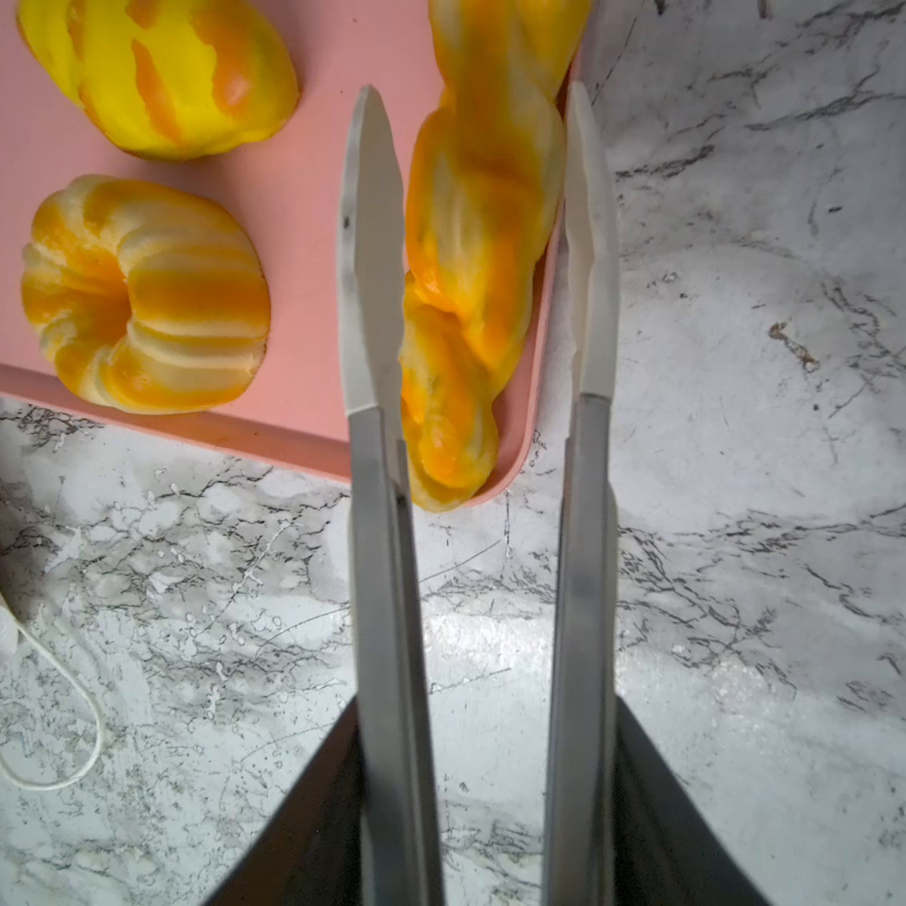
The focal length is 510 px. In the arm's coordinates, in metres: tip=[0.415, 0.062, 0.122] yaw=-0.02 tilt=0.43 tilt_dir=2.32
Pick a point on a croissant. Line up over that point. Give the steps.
Croissant: pixel (485, 180)
Going straight down, the gripper lands at: (486, 725)
Gap right in the picture ≈ -0.020 m
Gap up in the picture ≈ 0.109 m
Picture right, in the arm's axes = (cos(yaw), sin(yaw)) = (cos(-0.02), sin(-0.02)) = (1.000, -0.020)
Picture up, in the arm's axes = (-sin(yaw), cos(yaw)) = (0.020, 1.000)
Move = gap right × picture right + gap up × picture up = -0.020 × (1.000, -0.020) + 0.109 × (0.020, 1.000) = (-0.018, 0.109) m
New position = tip + move = (0.415, 0.062) + (-0.018, 0.109) = (0.397, 0.171) m
Distance to move = √((-0.018)² + 0.109²) = 0.110 m
Lined up to begin with (within 0.02 m)? 0.110 ≥ 0.02, so no
